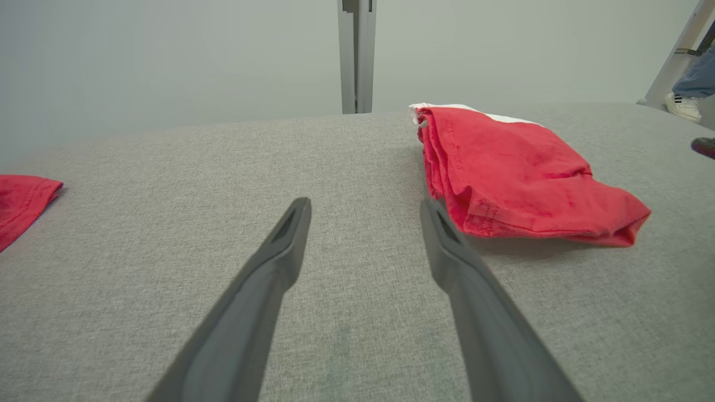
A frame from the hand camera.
Query: What depth does the camera see point <427, 38> at?
[A] 0.318 metres
[B] 0.620 metres
Result: B
Query: What depth does the camera see point <562, 21> at?
[A] 0.300 metres
[B] 0.656 metres
Result: B
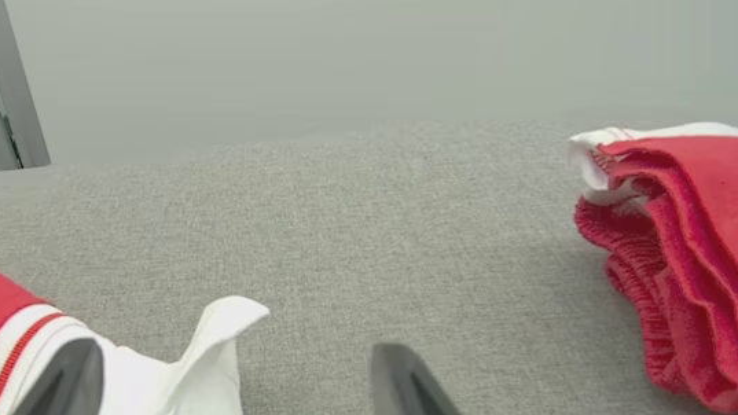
Query: What depth does the camera see point <653, 153> at?
[A] 0.114 metres
[B] 0.231 metres
Result: B
Query: What depth does the camera see point <153, 125> at?
[A] 1.241 metres
[B] 0.689 metres
[C] 2.238 metres
[D] 0.382 metres
Result: B
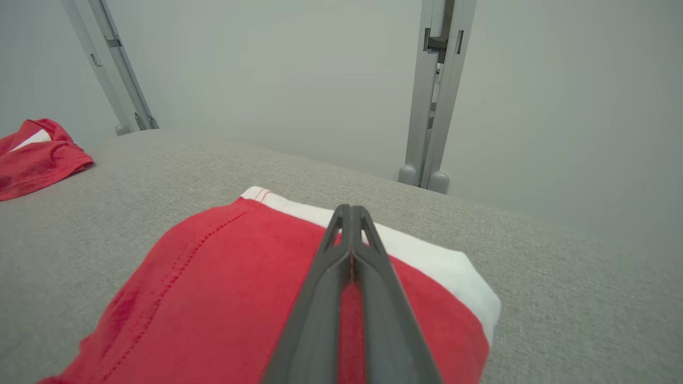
Query: What depth does the camera see point <218, 82> at?
[A] 2.383 metres
[B] 1.314 metres
[C] 0.724 metres
Result: C
Query: What depth does the camera see point <404, 71> at?
[A] 0.976 metres
[B] 0.492 metres
Result: B
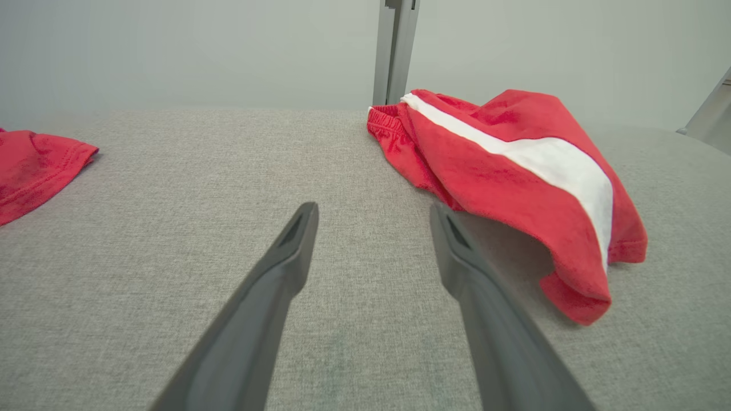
Query: What depth does the camera see point <662, 269> at?
[A] 0.442 metres
[B] 0.201 metres
Result: B
Query: What depth does the camera see point <568, 349> at?
[A] 0.274 metres
[B] 0.089 metres
[C] 0.481 metres
[D] 0.156 metres
Result: D
